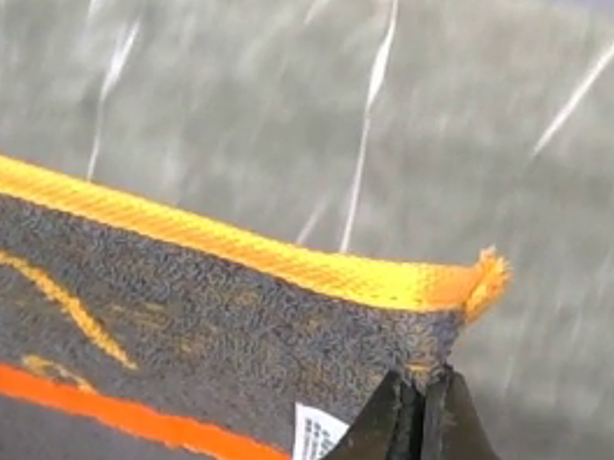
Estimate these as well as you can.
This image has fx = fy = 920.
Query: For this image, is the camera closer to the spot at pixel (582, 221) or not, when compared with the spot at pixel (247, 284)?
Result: no
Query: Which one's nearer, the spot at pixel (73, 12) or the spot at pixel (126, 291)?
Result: the spot at pixel (126, 291)
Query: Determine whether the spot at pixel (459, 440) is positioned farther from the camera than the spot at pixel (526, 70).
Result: no
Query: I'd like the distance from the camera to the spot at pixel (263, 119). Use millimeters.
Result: 351 mm
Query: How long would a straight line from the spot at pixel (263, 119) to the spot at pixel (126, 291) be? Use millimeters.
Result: 193 mm
